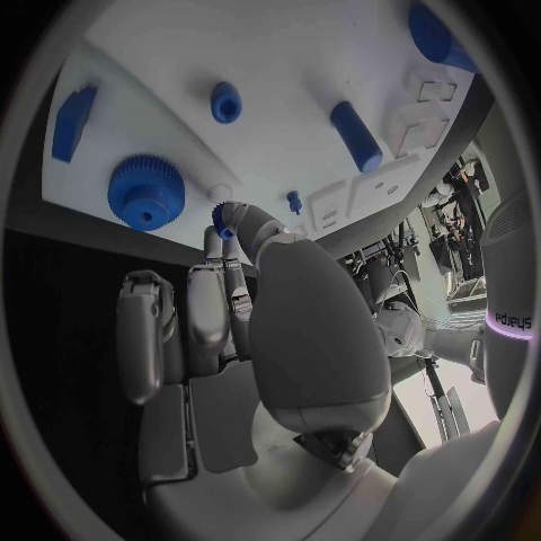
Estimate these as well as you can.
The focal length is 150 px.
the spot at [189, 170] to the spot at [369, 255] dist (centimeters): 167.4
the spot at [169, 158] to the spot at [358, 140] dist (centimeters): 11.3
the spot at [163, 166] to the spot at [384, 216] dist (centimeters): 48.0
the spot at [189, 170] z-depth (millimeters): 91
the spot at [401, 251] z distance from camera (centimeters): 66.5
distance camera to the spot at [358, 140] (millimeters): 61
